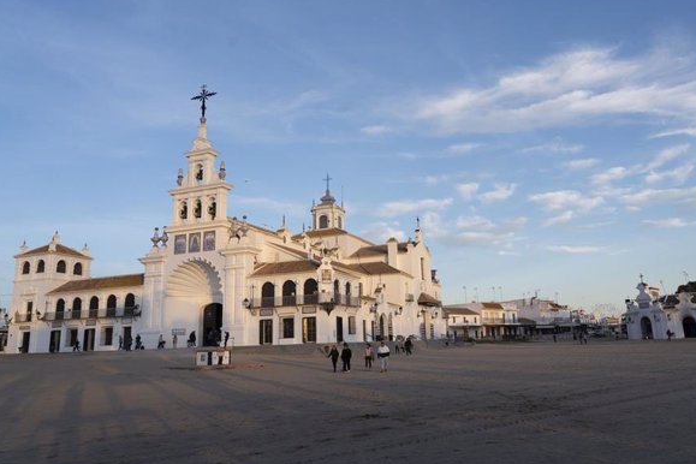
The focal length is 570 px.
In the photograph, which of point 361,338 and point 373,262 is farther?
point 373,262

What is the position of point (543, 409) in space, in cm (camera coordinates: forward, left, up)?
(1227, -423, -382)

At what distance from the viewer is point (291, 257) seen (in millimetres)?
51570

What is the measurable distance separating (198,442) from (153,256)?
43.6 metres

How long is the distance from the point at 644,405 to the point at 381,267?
149 feet

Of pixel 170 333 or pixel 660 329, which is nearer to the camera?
pixel 170 333

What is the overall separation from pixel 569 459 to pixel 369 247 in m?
57.3

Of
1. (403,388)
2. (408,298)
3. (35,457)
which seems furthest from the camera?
(408,298)

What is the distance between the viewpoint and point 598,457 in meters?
7.85

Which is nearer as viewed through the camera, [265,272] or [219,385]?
[219,385]

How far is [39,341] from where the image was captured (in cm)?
5599

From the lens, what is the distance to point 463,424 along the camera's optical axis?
10647 mm

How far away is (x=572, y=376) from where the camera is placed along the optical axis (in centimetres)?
1908

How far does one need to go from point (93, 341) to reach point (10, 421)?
44484 mm

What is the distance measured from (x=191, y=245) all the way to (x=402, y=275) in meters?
20.3

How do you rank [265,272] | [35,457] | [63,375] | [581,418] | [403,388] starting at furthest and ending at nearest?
[265,272] > [63,375] > [403,388] > [581,418] > [35,457]

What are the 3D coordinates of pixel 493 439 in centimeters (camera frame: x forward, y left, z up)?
(931, -237, -338)

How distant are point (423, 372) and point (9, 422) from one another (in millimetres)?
14789

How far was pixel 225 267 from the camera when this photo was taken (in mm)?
47477

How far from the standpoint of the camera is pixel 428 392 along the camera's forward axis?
15865 millimetres

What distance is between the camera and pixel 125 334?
169ft

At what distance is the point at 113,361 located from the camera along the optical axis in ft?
118

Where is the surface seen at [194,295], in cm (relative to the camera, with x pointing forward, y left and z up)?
(5054, 1337, -550)
